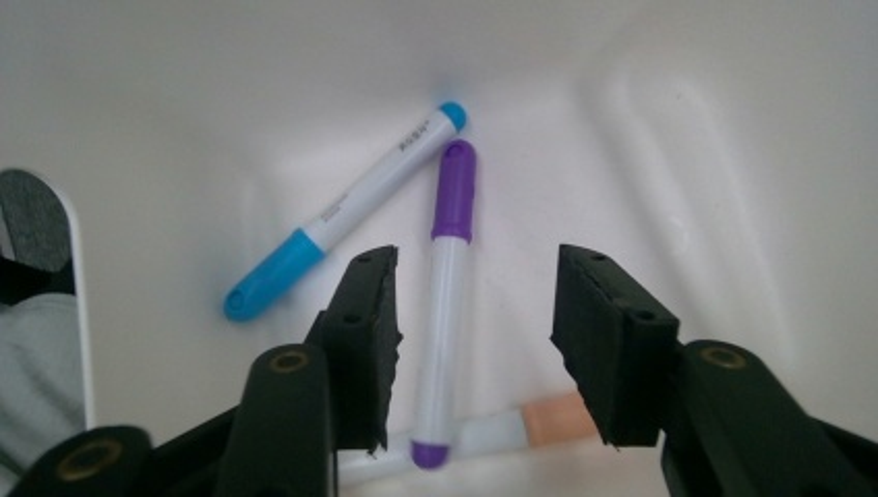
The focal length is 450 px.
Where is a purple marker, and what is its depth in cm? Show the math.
Position in the image: (456, 191)
Edges: (429, 469), (460, 141)
Span in the image = sqrt((460 - 429)**2 + (469 - 141)**2) = 329 px
Physical span ~ 14.1 cm
Distance = focal length * physical span / span in the image = 450 * 14.1 / 329 = 19.3 cm
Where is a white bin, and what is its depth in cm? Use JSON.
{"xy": [671, 129], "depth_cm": 21.0}
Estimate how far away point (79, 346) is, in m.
0.27
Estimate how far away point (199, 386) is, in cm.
16.7
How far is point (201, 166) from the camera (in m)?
0.18
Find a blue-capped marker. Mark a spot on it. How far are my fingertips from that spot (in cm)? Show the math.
Where the fingertips would meet: at (473, 283), depth ~ 11.2 cm
Blue-capped marker: at (301, 253), depth ~ 19.0 cm
Forward = object depth - fingertip depth = 19.0 - 11.2 = 7.8 cm
Right of the fingertips ~ -6.6 cm
Down from the fingertips ~ -0.7 cm
Distance = sqrt(forward**2 + right**2 + down**2) = sqrt(7.8**2 + (-6.6)**2 + (-0.7)**2) = 10.2 cm
